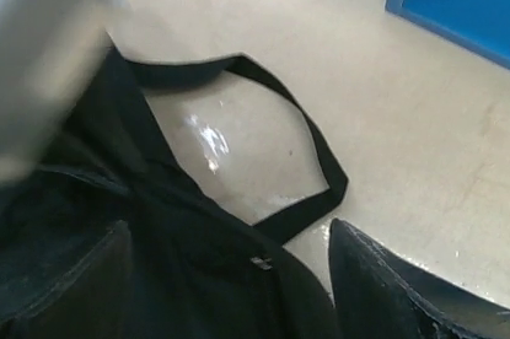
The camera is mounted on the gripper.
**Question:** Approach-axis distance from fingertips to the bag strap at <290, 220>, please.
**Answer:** About 10.8 centimeters.

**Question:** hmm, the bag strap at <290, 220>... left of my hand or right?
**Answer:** For the bag strap at <290, 220>, it's right.

